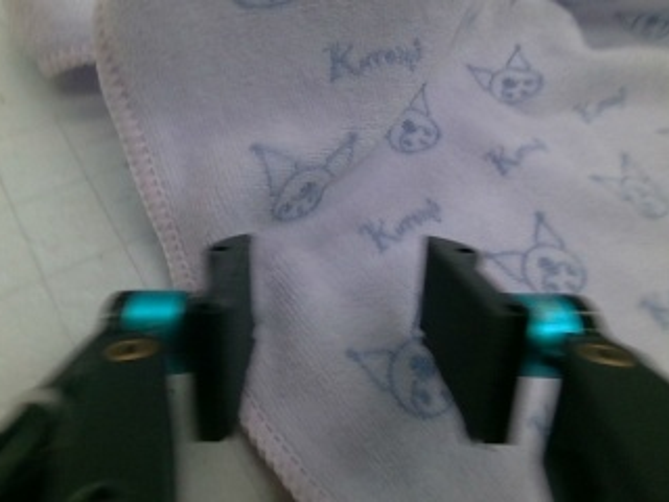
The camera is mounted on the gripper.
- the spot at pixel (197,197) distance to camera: 9.7 centimetres.
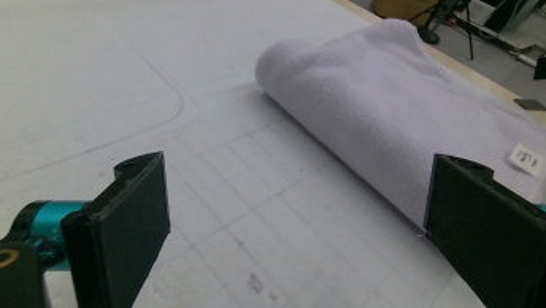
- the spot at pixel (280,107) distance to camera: 26.5 centimetres.
